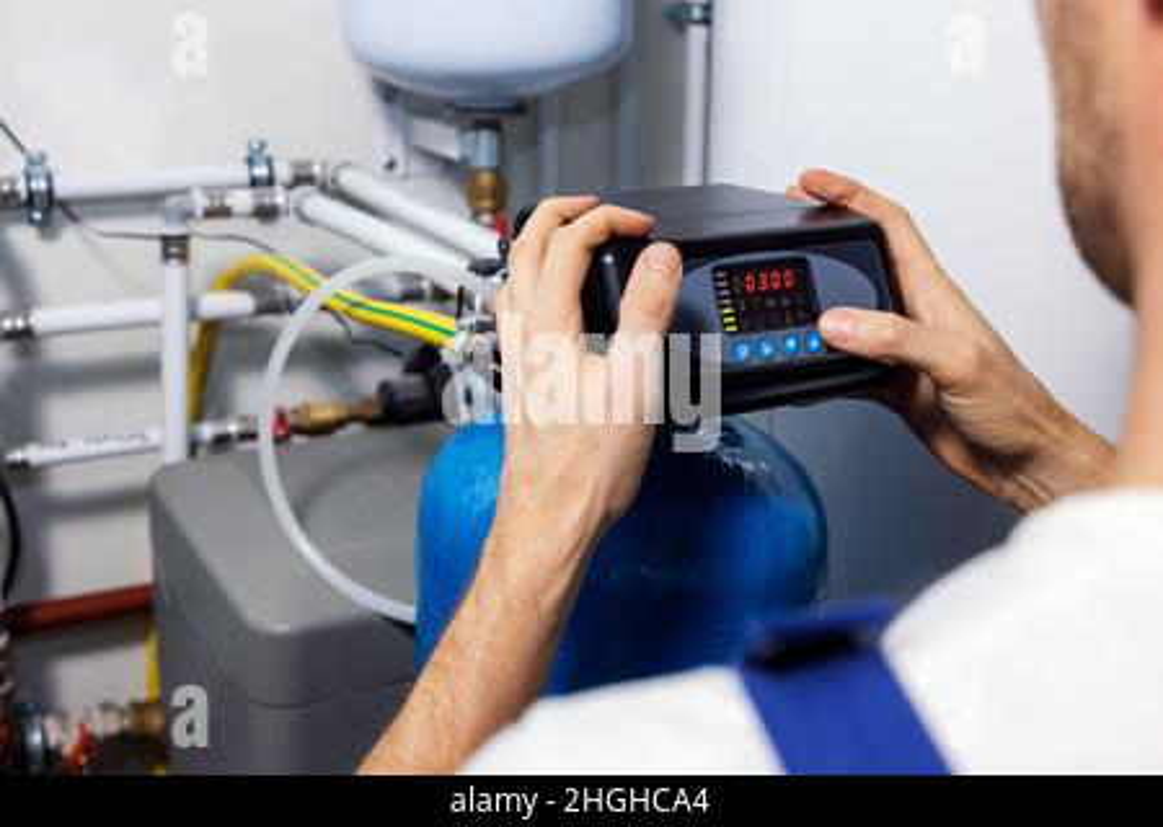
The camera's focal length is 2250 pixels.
How far off is the blue tank dome from whoever took this picture? Roughly is fine. Answer in a sentence.
Answer:
The camera is 1.4 metres from the blue tank dome.
